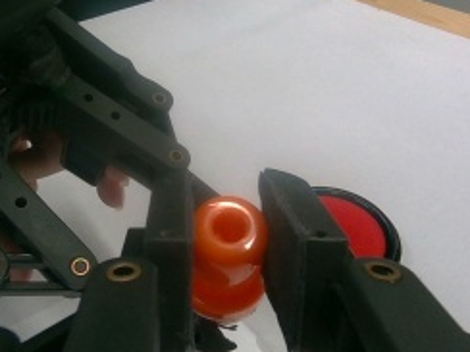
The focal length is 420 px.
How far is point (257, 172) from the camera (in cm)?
26.7
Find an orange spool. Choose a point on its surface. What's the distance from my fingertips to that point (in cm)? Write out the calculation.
Where the fingertips would meet: at (223, 206), depth ~ 11.2 cm
Orange spool: at (232, 226), depth ~ 9.3 cm
Forward = object depth - fingertip depth = 9.3 - 11.2 = -1.9 cm
Right of the fingertips ~ 0.1 cm
Down from the fingertips ~ 0.3 cm
Distance = sqrt(forward**2 + right**2 + down**2) = sqrt((-1.9)**2 + 0.1**2 + 0.3**2) = 1.9 cm
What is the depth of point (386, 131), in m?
0.28
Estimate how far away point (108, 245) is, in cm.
23.3
